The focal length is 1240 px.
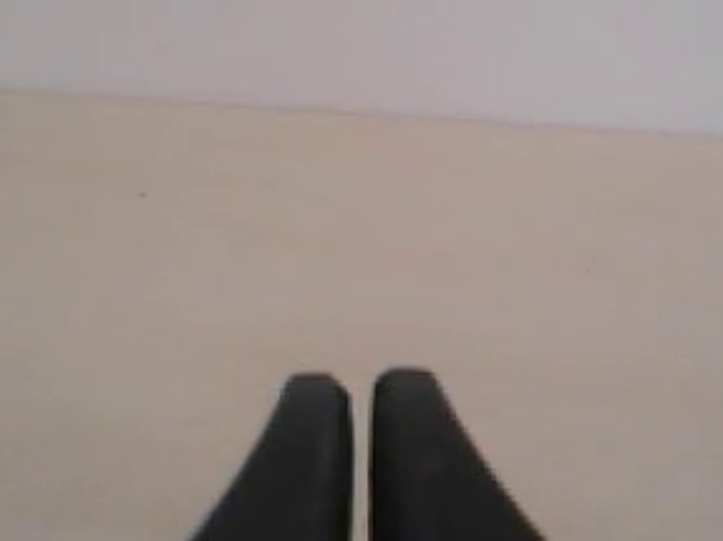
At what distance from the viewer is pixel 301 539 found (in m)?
0.087

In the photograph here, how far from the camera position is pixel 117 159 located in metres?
0.670

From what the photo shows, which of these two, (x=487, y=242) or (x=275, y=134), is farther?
(x=275, y=134)

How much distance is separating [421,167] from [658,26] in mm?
146

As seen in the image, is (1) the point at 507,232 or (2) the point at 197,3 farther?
(2) the point at 197,3

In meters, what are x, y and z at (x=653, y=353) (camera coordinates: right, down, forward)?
(0.118, 0.033, 0.509)

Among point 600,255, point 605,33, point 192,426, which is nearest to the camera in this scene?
point 192,426

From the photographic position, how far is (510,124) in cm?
69.7

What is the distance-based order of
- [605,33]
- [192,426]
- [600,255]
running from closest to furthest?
[192,426], [600,255], [605,33]

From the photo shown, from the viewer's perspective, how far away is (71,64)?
733 mm

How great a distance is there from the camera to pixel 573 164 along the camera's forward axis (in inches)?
25.96

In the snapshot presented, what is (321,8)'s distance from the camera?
680 mm

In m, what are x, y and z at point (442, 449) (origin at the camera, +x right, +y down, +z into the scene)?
(0.006, 0.014, 0.100)

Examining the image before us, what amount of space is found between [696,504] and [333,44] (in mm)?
354

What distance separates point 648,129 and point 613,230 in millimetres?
111

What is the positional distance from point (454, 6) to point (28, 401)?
1.037 ft

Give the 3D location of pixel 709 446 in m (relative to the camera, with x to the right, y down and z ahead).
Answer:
(0.125, 0.063, 0.459)

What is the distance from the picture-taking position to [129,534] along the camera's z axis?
42.4 cm

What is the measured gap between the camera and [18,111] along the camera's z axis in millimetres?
728

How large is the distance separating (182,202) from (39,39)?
17.7cm

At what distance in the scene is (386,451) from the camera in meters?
0.100

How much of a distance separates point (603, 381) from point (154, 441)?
173 mm

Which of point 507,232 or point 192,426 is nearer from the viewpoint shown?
point 192,426
